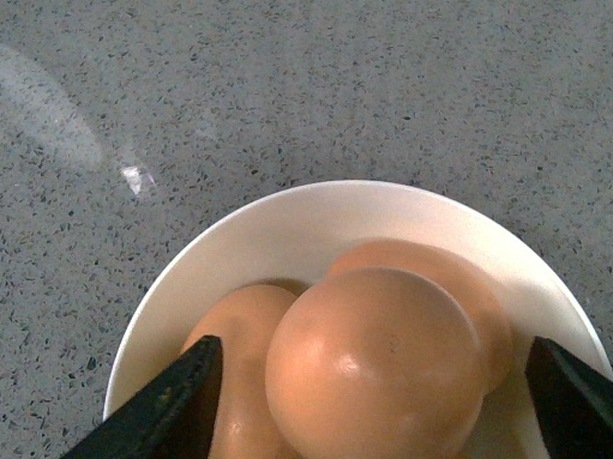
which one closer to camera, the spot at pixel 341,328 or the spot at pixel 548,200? The spot at pixel 341,328
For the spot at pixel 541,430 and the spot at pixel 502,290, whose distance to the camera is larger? The spot at pixel 502,290
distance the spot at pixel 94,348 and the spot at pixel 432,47 8.0 inches
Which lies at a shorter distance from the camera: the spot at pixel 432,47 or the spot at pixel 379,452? The spot at pixel 379,452
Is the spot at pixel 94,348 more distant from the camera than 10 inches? No
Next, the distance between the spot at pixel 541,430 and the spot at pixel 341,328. 1.9 inches
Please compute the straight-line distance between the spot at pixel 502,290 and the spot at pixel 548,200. 3.1 inches
